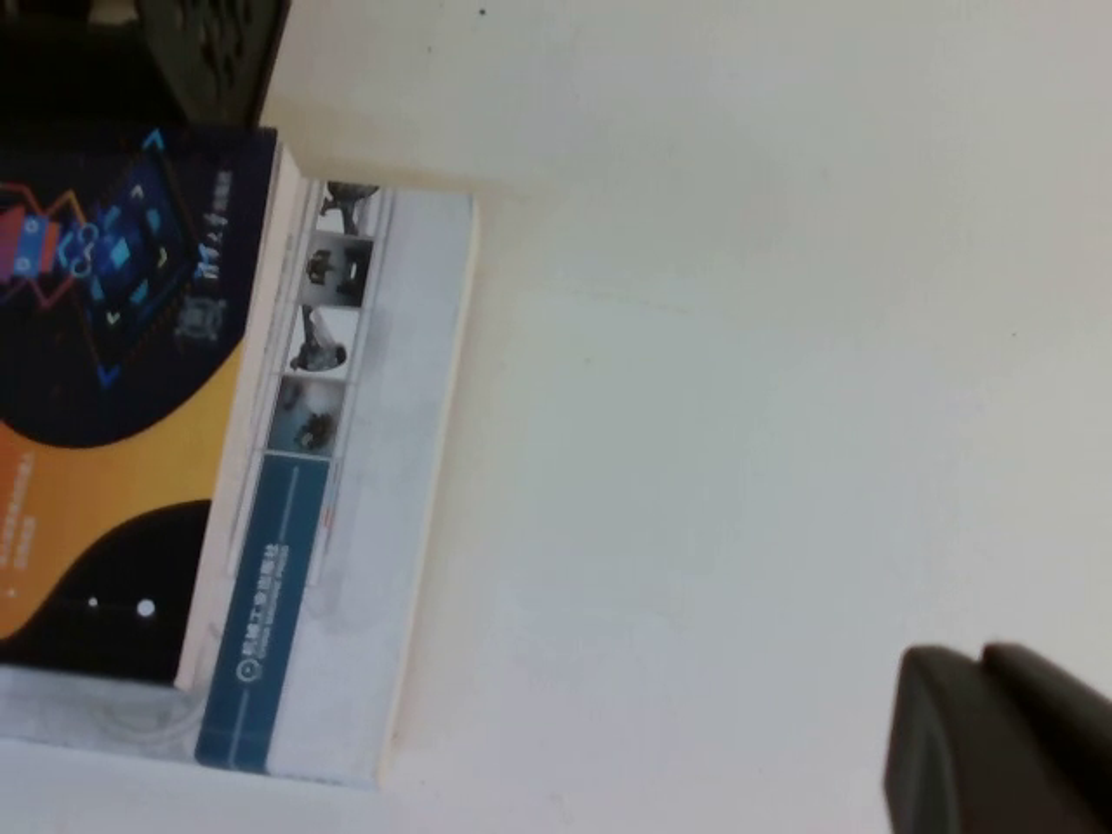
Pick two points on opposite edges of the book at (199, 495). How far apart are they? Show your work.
True size ≈ 19.8 cm
Endpoints: (166, 758), (245, 131)
Apparent size = √((245 - 166)² + (758 - 131)²) = 632 px
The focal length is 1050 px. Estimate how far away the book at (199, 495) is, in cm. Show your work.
Distance = focal length × true size / apparent size = 1050 × 19.8 / 632 = 32.9 cm
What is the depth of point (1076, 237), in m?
0.392
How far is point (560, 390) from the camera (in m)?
0.374
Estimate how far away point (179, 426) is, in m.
0.323
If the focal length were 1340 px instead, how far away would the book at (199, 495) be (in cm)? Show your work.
Distance = focal length × true size / apparent size = 1340 × 19.8 / 632 = 42.0 cm
